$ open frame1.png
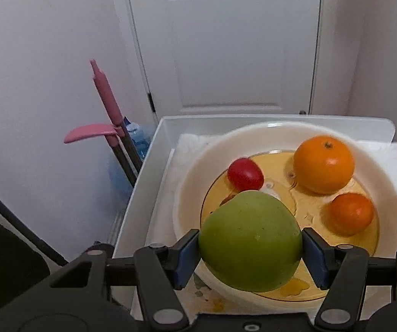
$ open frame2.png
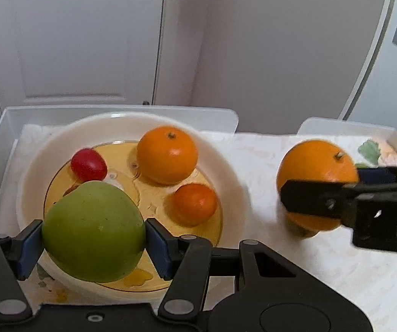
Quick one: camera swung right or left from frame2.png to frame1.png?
left
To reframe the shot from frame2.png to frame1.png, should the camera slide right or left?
left
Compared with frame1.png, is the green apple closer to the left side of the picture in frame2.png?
yes
